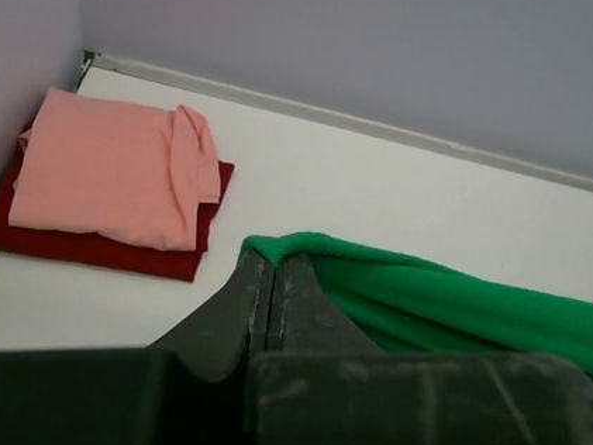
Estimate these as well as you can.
camera to the cloth at pixel (x=524, y=331) distance pls About 14.4 centimeters from the camera.
camera to the folded dark red t-shirt at pixel (x=88, y=249) distance pls About 62.7 centimeters from the camera.
camera to the salmon pink t-shirt at pixel (x=109, y=166) distance pls About 65.6 centimeters from the camera.
camera to the spot at (x=73, y=272) distance pls About 63.0 centimeters from the camera.
